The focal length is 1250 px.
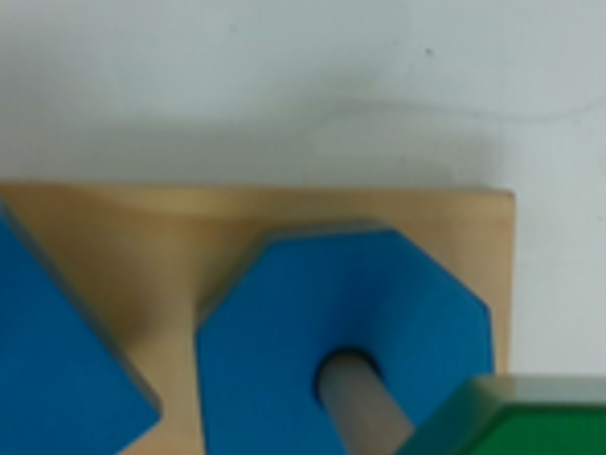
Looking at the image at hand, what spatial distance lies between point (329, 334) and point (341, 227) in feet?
0.09

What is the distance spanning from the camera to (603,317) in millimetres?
346

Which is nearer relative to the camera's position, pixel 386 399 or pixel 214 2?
pixel 386 399

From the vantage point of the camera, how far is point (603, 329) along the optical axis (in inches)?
13.65

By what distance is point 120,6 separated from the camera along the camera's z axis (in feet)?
1.08

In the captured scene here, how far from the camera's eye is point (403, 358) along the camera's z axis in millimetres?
294

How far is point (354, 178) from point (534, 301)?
6.0cm

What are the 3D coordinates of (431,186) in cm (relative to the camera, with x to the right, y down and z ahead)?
(3.5, -1.1, 33.9)

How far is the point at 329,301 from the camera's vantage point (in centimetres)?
29.2

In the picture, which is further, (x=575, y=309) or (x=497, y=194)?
(x=575, y=309)

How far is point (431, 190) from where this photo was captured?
32.3 centimetres

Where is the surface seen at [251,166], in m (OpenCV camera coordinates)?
(-0.014, -0.016, 0.335)

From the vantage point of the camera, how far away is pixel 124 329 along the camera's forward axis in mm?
318

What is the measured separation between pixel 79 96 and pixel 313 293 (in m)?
0.09

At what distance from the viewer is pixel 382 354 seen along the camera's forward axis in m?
0.29

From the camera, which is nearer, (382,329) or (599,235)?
(382,329)

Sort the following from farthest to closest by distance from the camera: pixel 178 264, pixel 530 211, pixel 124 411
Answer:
pixel 530 211
pixel 178 264
pixel 124 411

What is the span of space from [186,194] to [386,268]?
57 millimetres

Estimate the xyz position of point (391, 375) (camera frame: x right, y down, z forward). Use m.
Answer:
(0.021, 0.035, 0.295)

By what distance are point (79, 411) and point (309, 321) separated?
55 mm

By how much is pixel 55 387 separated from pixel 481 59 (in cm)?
14.3

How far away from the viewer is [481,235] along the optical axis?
324 mm

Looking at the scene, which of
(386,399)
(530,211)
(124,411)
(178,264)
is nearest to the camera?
(386,399)
